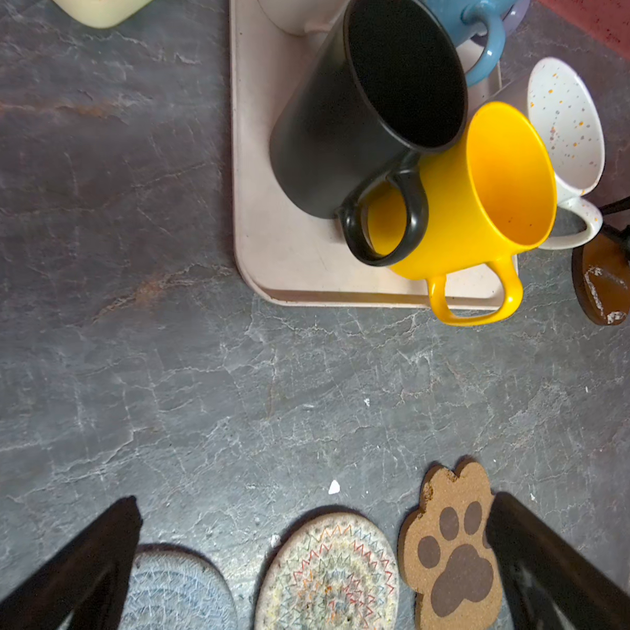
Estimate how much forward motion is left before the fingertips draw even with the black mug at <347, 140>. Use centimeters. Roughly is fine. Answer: around 14 cm
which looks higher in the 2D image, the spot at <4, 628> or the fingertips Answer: the fingertips
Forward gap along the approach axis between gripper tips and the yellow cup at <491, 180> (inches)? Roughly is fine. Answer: around 8 in
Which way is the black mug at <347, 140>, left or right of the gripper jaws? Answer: right
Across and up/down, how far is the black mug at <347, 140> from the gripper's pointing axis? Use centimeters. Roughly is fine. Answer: 2 cm to the right, 8 cm up
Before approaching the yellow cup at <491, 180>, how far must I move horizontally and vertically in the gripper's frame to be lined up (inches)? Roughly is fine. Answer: 5 in to the right, 2 in up
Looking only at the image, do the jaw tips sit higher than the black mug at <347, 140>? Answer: no
